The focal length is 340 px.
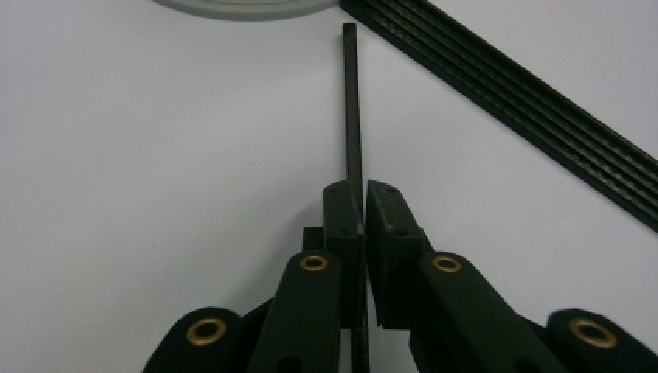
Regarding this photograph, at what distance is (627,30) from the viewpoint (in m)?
0.169

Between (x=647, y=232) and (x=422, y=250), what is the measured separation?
106 mm

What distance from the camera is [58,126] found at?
0.125 m

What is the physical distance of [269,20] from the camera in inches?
6.10

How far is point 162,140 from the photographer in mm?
125

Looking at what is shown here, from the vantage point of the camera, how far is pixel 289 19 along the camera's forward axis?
0.156 metres

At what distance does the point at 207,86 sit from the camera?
0.450 feet

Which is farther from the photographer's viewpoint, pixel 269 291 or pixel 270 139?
pixel 270 139

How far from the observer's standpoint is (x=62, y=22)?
14.8 cm

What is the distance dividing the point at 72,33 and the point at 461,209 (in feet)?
0.582

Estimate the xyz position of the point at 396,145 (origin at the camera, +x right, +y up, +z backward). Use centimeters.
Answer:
(2.6, 1.6, -13.0)

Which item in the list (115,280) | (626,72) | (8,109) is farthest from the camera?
(626,72)

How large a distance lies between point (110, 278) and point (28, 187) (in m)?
0.047

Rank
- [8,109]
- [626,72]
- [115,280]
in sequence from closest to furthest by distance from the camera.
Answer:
[115,280] < [8,109] < [626,72]

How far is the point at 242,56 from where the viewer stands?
0.145 meters

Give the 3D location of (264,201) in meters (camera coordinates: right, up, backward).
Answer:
(-0.022, -0.005, -0.117)

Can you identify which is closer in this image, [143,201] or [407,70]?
[143,201]

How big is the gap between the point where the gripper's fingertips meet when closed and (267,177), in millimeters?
34

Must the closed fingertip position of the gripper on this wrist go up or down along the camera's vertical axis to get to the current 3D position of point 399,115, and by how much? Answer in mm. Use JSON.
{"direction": "up", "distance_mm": 36}

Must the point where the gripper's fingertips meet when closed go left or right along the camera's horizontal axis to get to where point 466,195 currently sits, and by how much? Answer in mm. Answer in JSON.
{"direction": "right", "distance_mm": 41}

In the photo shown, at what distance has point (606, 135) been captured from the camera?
136mm

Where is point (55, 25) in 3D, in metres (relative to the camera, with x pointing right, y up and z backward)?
(-0.120, 0.071, -0.147)

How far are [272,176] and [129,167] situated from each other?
51mm

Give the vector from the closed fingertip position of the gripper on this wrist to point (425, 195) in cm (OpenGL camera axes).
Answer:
(2.6, 0.4, -0.9)

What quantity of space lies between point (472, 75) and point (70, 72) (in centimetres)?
16.7

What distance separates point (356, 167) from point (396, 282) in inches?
2.13
